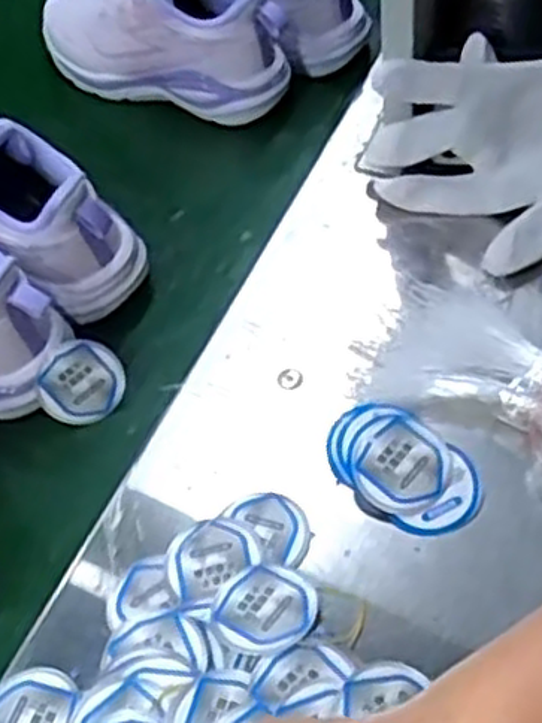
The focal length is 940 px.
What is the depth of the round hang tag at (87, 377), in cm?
54.0
